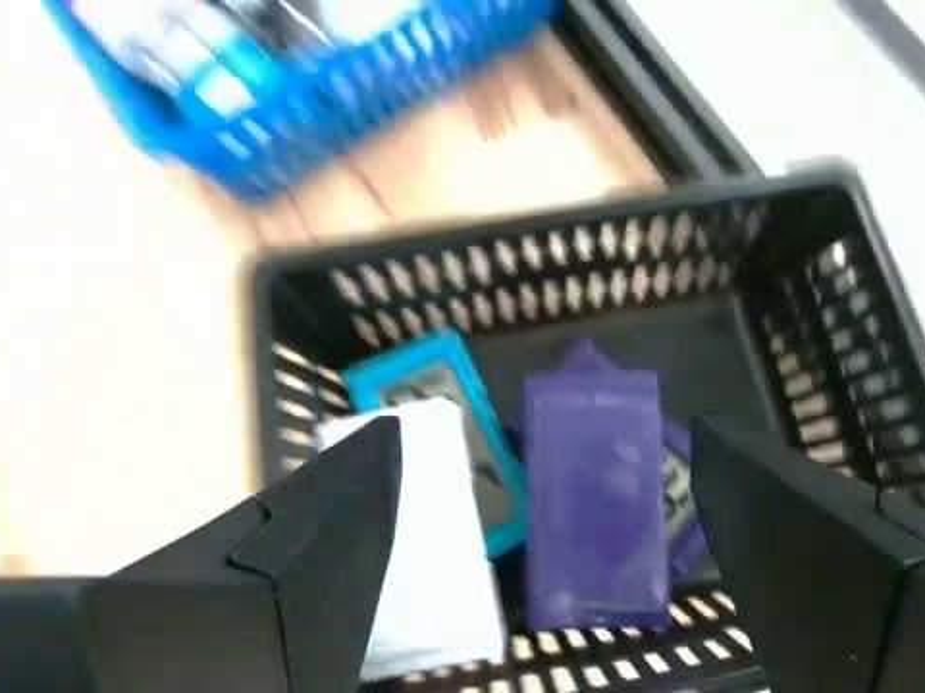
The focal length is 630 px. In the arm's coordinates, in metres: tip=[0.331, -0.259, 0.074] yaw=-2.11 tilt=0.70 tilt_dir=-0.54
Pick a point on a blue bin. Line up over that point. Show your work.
Blue bin: at (355, 85)
Spot straight below the gripper: (545, 481)
Gap right in the picture ~ -0.053 m
Gap up in the picture ~ 0.112 m
Picture right, in the arm's axes = (cos(yaw), sin(yaw)) = (cos(-2.11), sin(-2.11)) = (-0.513, -0.858)
Picture up, in the arm's axes = (-sin(yaw), cos(yaw)) = (0.858, -0.513)
Move = gap right * picture right + gap up * picture up = -0.053 * (-0.513, -0.858) + 0.112 * (0.858, -0.513) = (0.123, -0.012) m
New position = tip + move = (0.331, -0.259) + (0.123, -0.012) = (0.454, -0.271) m
Distance to move = sqrt(0.123**2 + (-0.012)**2) = 0.124 m
Already lined up (within 0.02 m)? 0.124 >= 0.02, so no
